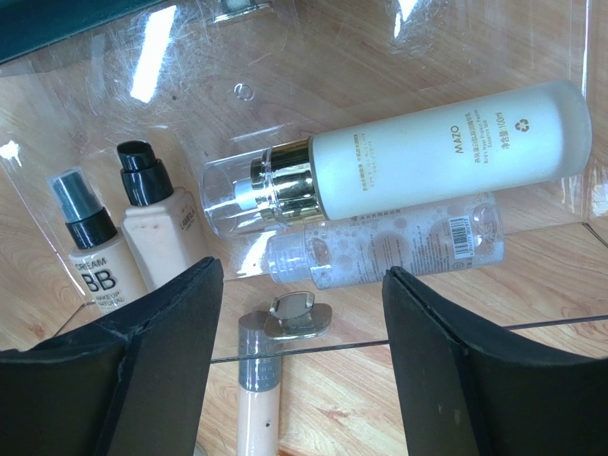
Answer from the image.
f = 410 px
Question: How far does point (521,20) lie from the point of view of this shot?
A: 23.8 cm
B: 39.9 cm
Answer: A

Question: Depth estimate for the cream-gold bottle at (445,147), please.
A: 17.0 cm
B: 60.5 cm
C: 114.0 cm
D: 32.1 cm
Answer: A

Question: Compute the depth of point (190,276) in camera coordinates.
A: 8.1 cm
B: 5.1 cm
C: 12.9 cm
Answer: C

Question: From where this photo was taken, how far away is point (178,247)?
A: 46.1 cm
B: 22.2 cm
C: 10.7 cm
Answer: B

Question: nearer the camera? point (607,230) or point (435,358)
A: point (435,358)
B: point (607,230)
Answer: A

